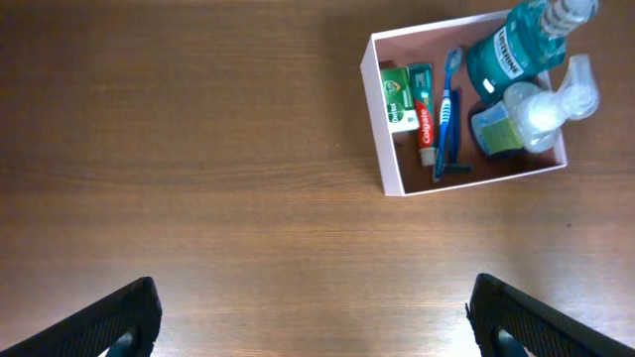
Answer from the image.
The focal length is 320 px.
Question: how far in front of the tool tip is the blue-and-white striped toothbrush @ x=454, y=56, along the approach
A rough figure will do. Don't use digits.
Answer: Forty centimetres

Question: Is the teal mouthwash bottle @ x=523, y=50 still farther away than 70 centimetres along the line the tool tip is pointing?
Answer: No

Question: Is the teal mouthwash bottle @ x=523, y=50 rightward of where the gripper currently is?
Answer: Yes

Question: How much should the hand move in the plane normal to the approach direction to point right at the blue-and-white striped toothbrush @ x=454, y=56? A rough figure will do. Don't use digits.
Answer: Right: nineteen centimetres, then up: three centimetres

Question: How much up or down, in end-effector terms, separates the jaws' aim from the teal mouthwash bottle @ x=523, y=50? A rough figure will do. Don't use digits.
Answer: Up: five centimetres

